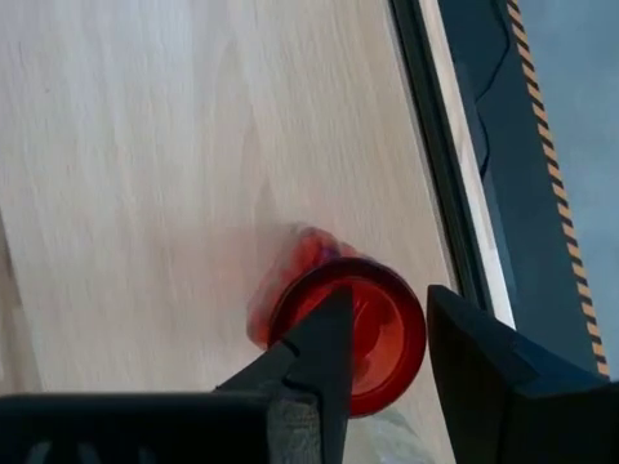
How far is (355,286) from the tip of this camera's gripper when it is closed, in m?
0.011

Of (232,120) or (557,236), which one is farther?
(557,236)

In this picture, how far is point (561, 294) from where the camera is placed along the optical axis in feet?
3.911

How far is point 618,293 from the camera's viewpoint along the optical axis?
1.216 meters

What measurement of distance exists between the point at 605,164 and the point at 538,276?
0.433m

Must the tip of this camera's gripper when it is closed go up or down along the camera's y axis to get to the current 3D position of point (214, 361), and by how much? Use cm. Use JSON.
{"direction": "down", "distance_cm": 4.2}

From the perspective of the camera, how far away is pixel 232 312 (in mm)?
202

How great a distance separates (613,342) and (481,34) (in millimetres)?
1032

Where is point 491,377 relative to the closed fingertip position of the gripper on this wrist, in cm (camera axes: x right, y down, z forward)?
(0.7, 0.4, -4.5)

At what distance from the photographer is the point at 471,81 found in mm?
1191

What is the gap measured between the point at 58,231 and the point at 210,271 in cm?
7.0

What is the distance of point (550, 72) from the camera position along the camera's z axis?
4.046 ft

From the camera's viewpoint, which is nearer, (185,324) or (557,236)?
(185,324)

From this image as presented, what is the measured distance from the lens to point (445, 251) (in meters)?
0.333

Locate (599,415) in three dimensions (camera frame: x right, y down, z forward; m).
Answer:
(0.029, 0.019, 0.039)

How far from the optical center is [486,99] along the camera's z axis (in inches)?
46.99

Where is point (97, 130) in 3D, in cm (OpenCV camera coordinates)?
(-9.7, -4.7, 20.2)

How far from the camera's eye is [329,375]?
0.066 metres

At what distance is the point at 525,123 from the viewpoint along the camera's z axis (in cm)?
120.2

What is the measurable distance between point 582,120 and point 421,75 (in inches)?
47.05

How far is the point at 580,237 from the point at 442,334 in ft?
4.582

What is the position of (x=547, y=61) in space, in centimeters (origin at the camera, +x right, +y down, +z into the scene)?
(74.4, -53.5, 123.5)

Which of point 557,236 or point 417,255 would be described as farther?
point 557,236

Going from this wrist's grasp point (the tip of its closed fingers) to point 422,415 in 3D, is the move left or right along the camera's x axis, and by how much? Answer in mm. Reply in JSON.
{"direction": "right", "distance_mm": 35}

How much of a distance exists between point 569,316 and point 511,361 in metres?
1.378
